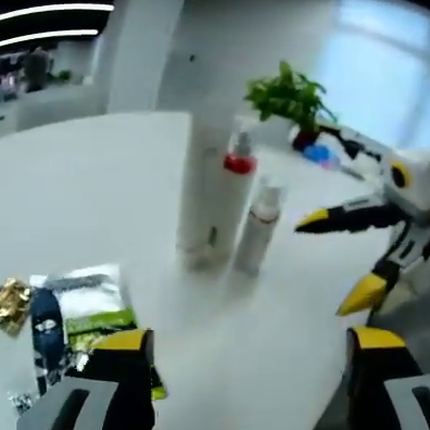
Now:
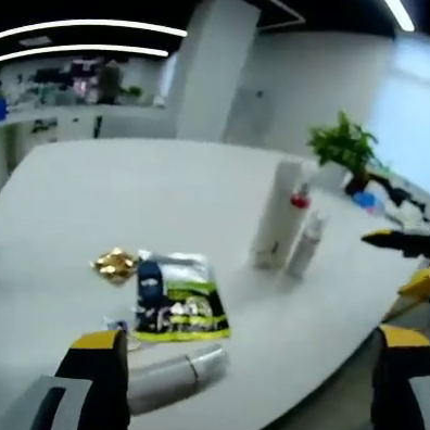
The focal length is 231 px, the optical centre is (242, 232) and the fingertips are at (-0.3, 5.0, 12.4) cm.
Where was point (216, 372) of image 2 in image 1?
out of view
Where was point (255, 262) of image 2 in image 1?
[187, 262]
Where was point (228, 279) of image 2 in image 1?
[153, 296]
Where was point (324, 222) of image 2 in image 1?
[280, 191]
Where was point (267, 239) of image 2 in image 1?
[197, 228]
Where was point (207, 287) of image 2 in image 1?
[122, 318]
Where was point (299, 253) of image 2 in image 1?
[249, 238]
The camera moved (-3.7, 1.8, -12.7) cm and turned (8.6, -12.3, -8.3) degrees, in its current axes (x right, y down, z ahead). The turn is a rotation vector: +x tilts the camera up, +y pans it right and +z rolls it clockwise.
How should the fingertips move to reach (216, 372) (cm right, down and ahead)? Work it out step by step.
In image 1: out of view, so can't triangulate
Estimated depth ≈ 21.7 cm
Right of the camera ≈ -2.8 cm
Down from the camera ≈ 15.3 cm
Offset = (right, down, depth) - fingertips = (-2.8, 15.3, 21.7) - (-0.3, 5.0, 12.4) = (-2.5, 10.3, 9.3) cm
Would closing now pinch that exact spot? no
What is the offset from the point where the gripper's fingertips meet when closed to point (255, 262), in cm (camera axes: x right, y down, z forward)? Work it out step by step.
In image 1: (187, 262)
Lens distortion: small
With the camera's turn undone = (187, 262) rotated by (-8.6, 12.3, 8.3) degrees = (230, 292)
Parallax in y = 292 - 262 = 30 px
Pixels from centre = 292 - 232 = 60 px
Depth = (focal length × move down - pixels from centre × move ahead) / parallax = (231 × 1.8 - 60 × (-12.7)) / 30 = (415.8 - (-762)) / 30 = 1177.8 / 30 = 39.3 cm
Right of the camera = (x - centre x) × depth / focal length = (255 - 242) × 39.3 / 231 = 2.2 cm
Down from the camera = (y - centre y) × depth / focal length = (262 - 232) × 39.3 / 231 = 5.1 cm
Offset = (right, down, depth) - fingertips = (2.2, 5.1, 39.3) - (-0.3, 5.0, 12.4) = (2.5, 0.1, 26.9) cm
Would closing now pinch that exact spot? no
